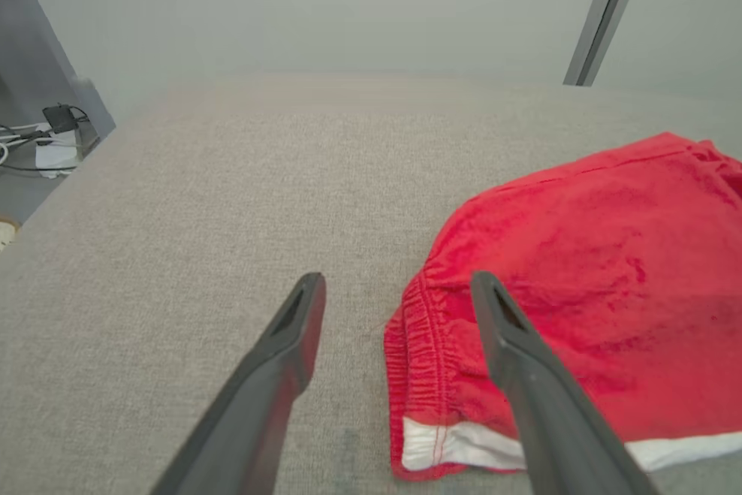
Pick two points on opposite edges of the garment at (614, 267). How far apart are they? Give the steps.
True size ≈ 17.7 cm
Edges: (591, 155), (657, 467)
Size in pixels = √((657 - 591)² + (467 - 155)²) = 319 px
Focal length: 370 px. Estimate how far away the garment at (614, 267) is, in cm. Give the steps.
Distance = focal length · true size / size in pixels = 370 · 17.7 / 319 = 20.5 cm
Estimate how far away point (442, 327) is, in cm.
16.9
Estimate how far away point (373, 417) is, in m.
0.19
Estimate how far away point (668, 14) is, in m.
0.65
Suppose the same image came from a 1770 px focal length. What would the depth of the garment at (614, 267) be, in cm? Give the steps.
Distance = focal length · true size / size in pixels = 1770 · 17.7 / 319 = 98.2 cm
